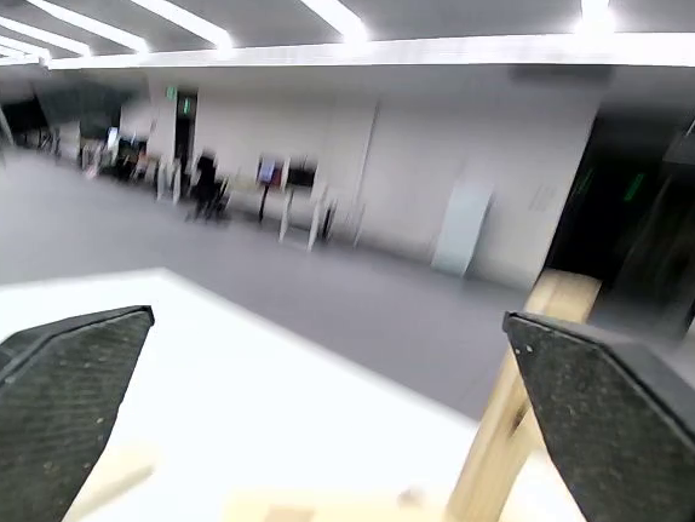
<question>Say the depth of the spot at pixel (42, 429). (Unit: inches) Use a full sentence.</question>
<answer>The spot at pixel (42, 429) lies at roughly 2.2 in from the camera.</answer>
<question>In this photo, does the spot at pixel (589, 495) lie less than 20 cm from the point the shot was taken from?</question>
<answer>Yes.</answer>
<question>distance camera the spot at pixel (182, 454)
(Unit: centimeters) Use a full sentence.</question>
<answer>The range from the camera to the spot at pixel (182, 454) is 32.2 cm.</answer>
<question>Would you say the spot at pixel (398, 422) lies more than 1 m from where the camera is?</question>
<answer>No.</answer>
